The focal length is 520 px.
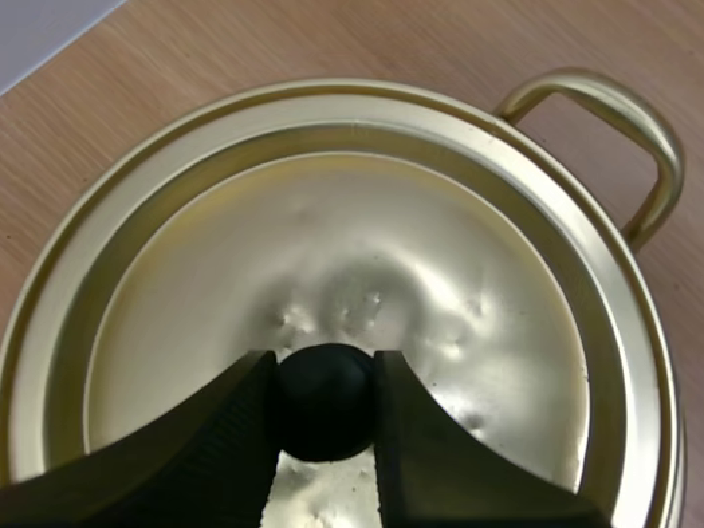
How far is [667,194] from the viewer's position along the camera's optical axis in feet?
0.422

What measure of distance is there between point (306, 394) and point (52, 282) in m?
0.086

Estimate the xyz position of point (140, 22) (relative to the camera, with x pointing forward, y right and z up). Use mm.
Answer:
(238, -97, 111)

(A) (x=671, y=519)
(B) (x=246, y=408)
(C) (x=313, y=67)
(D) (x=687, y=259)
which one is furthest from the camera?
(C) (x=313, y=67)

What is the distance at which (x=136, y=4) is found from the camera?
0.787 ft

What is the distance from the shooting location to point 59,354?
150 millimetres

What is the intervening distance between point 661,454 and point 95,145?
9.35 inches

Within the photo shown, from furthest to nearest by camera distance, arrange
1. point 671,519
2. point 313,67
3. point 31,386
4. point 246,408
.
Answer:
point 313,67 > point 31,386 > point 671,519 > point 246,408

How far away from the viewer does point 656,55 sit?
21.8 cm

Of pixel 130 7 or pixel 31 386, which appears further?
pixel 130 7

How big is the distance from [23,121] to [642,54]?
0.276 metres

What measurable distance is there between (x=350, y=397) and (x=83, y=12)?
22.3cm

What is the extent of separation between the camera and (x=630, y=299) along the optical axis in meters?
0.133

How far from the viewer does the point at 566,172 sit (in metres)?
0.137

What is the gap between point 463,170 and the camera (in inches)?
5.65

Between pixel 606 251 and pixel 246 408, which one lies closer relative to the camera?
pixel 246 408

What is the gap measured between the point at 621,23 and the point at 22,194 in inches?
10.77

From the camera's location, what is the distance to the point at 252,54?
23.2cm

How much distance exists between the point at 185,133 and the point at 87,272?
0.158ft

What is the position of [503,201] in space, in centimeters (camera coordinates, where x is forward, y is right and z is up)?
(14.3, 4.2, 1.7)

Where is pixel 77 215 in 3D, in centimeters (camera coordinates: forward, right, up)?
(15.4, -7.9, 1.4)

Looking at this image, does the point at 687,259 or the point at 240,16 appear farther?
the point at 240,16

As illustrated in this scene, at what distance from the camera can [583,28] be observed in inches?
8.76
